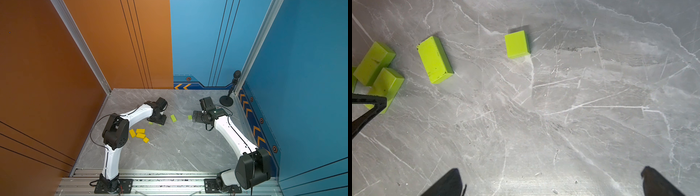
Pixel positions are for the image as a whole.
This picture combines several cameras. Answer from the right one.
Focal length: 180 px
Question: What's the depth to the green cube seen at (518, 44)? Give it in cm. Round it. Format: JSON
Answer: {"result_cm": 26}

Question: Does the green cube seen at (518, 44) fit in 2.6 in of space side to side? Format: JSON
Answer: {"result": true}

